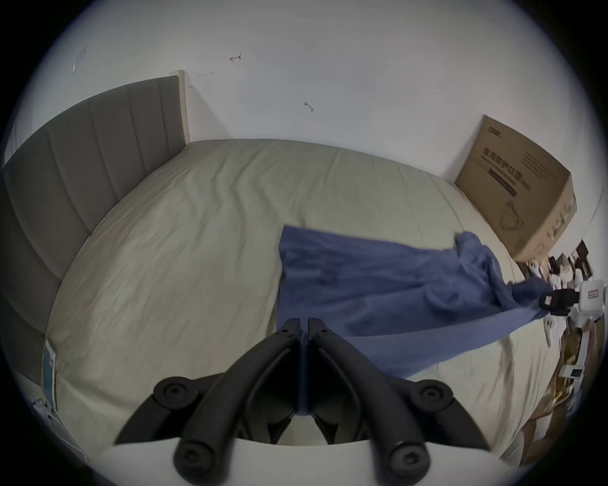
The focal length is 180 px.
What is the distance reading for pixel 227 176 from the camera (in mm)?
437

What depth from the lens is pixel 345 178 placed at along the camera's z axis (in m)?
0.499

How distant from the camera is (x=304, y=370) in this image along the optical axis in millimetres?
83

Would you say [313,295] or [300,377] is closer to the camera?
[300,377]

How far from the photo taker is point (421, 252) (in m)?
0.328

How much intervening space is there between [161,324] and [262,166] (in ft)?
1.547

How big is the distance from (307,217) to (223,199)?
0.192 meters

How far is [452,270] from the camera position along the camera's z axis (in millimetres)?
302

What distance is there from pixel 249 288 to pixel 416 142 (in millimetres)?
950

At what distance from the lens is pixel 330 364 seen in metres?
0.065

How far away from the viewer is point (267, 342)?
7.9 cm

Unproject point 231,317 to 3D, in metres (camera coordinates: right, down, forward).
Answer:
(-0.094, 0.096, 0.207)

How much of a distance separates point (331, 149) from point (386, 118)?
0.310 meters

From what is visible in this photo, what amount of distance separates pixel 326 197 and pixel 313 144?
0.425 metres

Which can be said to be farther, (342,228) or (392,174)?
(392,174)

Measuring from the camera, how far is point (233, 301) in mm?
223

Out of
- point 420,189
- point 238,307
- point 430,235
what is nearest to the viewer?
point 238,307

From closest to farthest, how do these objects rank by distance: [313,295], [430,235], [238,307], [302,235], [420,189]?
[238,307]
[313,295]
[302,235]
[430,235]
[420,189]

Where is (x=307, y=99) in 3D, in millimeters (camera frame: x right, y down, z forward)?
(15, -601, 593)

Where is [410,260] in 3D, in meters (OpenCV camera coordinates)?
(0.200, 0.032, 0.301)

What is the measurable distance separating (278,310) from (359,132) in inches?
31.63

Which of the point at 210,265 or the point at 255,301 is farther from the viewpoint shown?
the point at 210,265

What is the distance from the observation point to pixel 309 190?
0.427m
